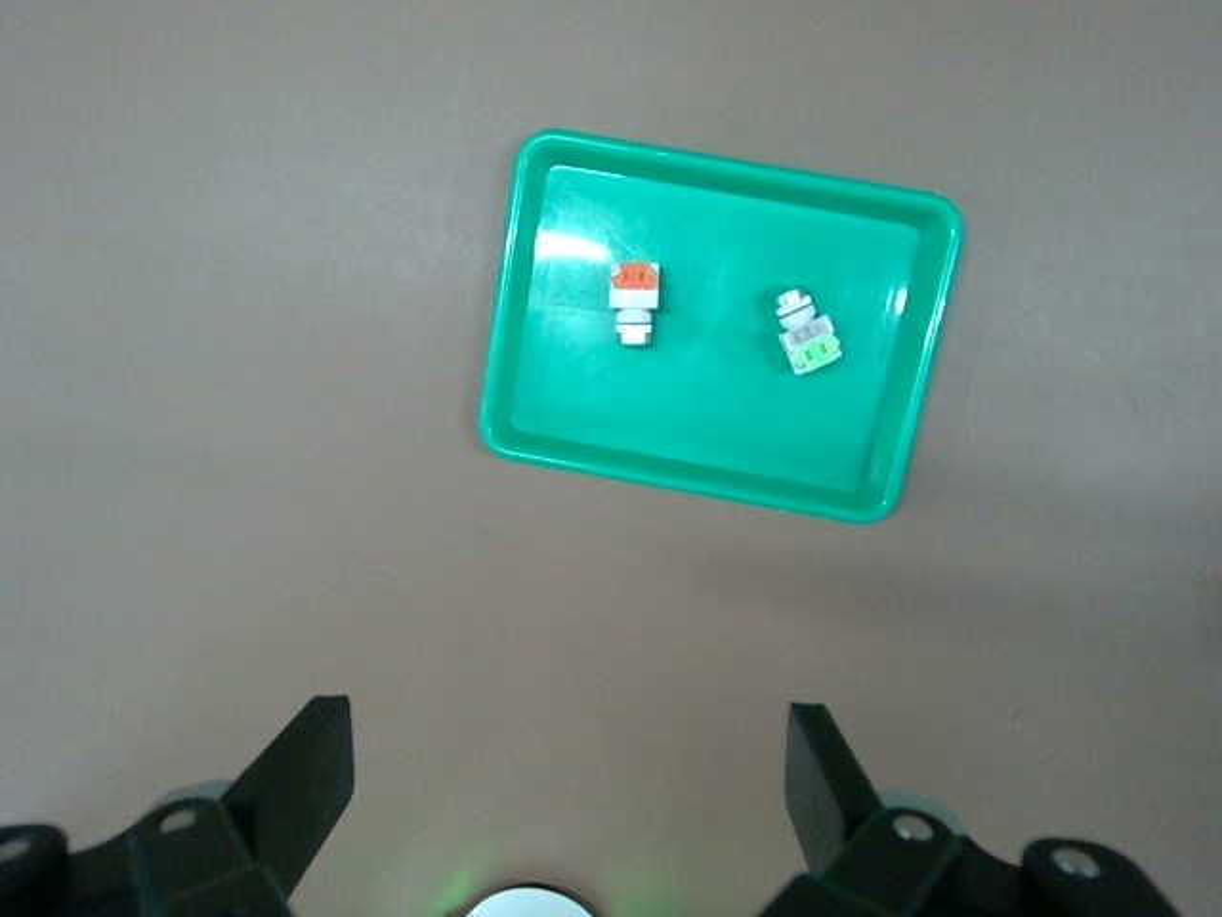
[request] i wonder if the green tray @ (726, 430) is wider than 0.2 m
(yes/no)
[reply] Yes
